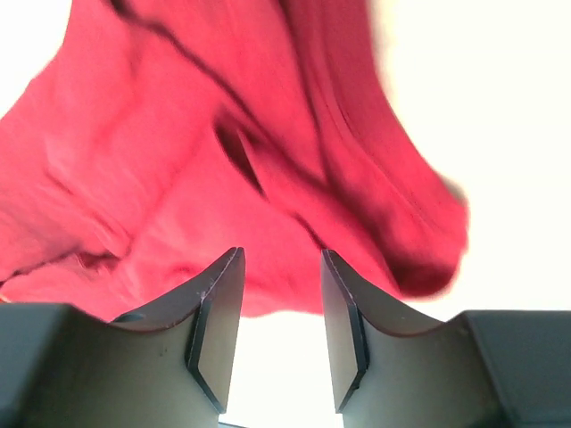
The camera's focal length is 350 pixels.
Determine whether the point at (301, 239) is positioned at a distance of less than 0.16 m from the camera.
No.
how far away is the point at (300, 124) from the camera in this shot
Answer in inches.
Approximately 6.5 in.
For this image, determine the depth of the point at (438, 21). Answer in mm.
Approximately 127 mm.
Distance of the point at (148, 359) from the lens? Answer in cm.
Approximately 5.1 cm.
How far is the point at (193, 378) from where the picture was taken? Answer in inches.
Approximately 2.9 in.
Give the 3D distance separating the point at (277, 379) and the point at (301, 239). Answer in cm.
Approximately 25.3 cm.
